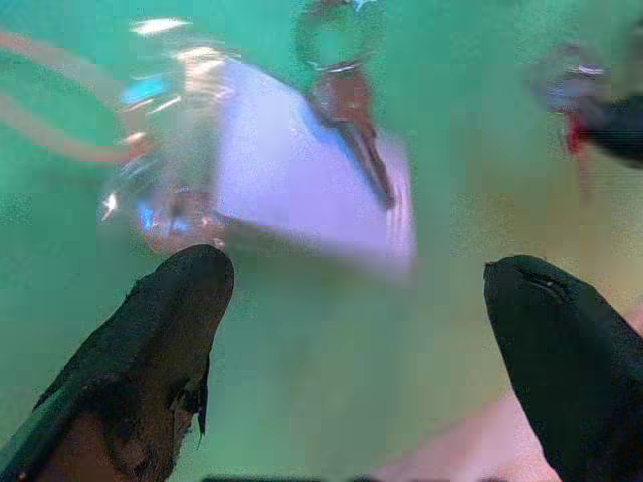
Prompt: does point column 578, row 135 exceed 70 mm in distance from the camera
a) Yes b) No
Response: a

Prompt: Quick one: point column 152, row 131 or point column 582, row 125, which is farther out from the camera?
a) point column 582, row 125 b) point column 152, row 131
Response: a

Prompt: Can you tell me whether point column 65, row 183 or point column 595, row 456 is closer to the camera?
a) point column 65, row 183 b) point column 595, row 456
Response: b

